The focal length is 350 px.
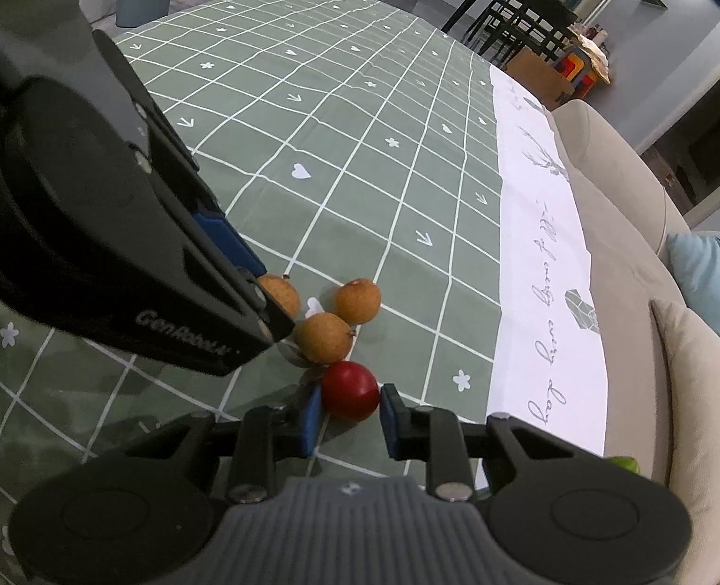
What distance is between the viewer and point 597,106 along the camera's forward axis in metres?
1.798

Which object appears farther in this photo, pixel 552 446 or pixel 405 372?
pixel 405 372

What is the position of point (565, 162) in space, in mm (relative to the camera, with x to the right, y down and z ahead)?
(368, -238, 522)

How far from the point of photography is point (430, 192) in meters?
0.281

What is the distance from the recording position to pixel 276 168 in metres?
0.225

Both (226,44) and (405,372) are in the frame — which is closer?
(405,372)

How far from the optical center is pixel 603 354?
28.8 cm

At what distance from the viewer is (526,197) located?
0.356 metres

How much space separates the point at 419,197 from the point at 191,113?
19.2 cm

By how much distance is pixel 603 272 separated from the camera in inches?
14.54

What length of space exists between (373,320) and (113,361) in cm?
14.0

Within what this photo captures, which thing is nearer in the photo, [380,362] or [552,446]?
[552,446]

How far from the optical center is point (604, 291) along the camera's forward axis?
34.8cm

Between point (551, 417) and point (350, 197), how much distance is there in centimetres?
21.8

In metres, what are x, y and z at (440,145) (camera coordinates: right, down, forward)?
(0.081, -0.149, 0.327)

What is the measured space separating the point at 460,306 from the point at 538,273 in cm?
11.8

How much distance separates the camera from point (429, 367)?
200 millimetres

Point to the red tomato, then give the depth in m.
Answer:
[350, 390], 0.133 m
